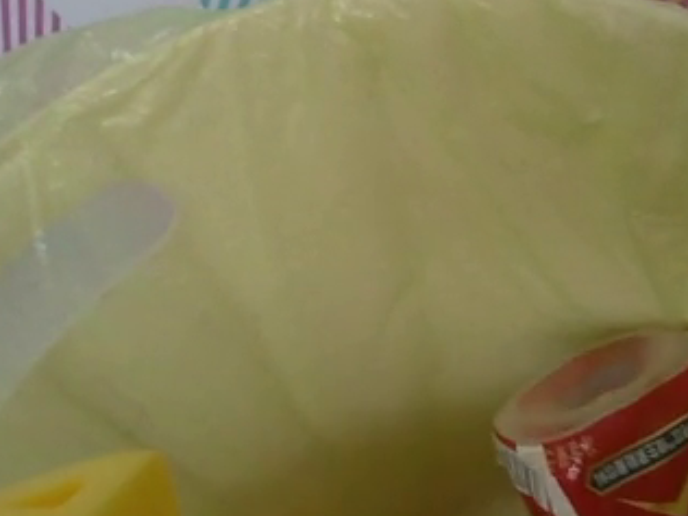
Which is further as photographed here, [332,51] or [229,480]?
[229,480]

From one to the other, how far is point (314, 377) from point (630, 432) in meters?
0.128

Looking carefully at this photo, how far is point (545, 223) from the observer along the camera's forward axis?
0.785 ft

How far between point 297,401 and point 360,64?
151mm

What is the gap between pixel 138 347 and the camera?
272mm

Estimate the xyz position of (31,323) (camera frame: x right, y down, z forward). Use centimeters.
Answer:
(-8.4, 1.7, 24.7)

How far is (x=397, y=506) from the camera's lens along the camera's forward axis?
37.2 centimetres

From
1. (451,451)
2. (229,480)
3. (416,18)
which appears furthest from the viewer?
(451,451)

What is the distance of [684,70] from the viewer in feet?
0.481

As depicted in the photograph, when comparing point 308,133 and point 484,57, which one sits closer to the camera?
point 484,57

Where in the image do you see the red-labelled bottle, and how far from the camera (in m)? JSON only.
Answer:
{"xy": [639, 471], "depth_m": 0.215}

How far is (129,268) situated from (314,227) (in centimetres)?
5.4

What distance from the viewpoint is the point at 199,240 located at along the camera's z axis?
257 mm

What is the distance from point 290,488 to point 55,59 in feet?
0.631

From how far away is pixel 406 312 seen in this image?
296 millimetres

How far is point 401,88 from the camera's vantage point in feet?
0.687

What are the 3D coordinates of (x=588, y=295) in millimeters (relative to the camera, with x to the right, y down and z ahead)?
(76, 12, 261)

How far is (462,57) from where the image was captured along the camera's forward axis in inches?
7.57
